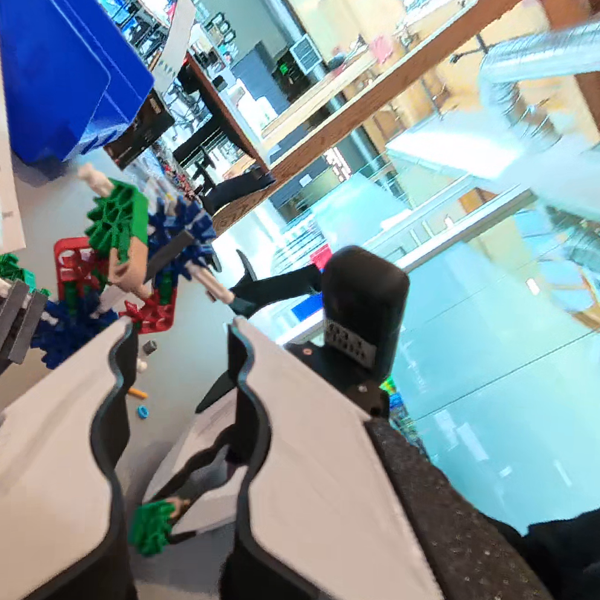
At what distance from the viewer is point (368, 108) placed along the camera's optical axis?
13.348ft

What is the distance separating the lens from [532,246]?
4.56m

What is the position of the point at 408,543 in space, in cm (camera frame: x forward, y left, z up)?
(7.1, -1.5, -3.6)

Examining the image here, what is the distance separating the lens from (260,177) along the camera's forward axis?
3.06m

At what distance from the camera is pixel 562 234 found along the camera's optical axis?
173.33 inches

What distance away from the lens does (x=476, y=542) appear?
0.07m

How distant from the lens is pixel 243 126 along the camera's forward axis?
9.301ft

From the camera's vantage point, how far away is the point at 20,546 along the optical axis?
0.189 ft

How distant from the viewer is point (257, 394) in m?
0.10

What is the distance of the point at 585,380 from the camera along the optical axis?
383.7 centimetres
